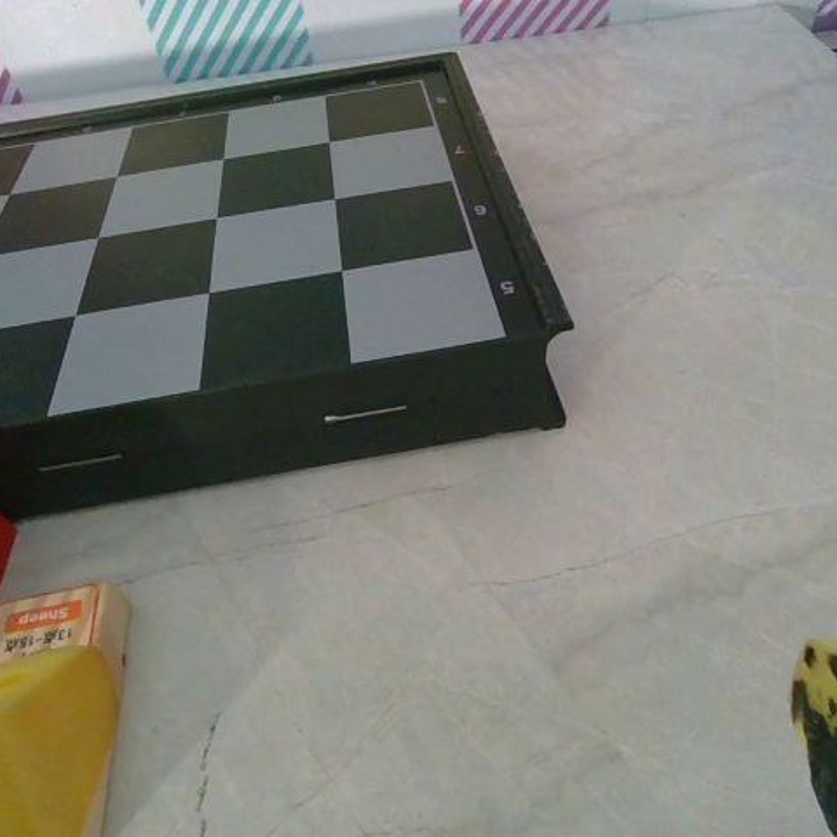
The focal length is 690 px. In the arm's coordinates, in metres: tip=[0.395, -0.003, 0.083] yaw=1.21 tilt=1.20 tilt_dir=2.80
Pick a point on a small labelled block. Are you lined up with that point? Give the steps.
Small labelled block: pixel (51, 628)
Spot straight below the gripper: (473, 811)
Error right in the image ≈ -0.101 m
Error up in the image ≈ 0.038 m
Image right, in the arm's axes = (cos(yaw), sin(yaw)) = (cos(1.21), sin(1.21)) = (0.353, 0.936)
Image up, in the arm's axes = (-sin(yaw), cos(yaw)) = (-0.936, 0.353)
Move = error right × image right + error up × image up = -0.101 × (0.353, 0.936) + 0.038 × (-0.936, 0.353) = (-0.071, -0.081) m
New position = tip + move = (0.395, -0.003) + (-0.071, -0.081) = (0.324, -0.084) m
Distance to move = √((-0.071)² + (-0.081)²) = 0.108 m
Lined up (within 0.02 m)? 0.108 ≥ 0.02, so no
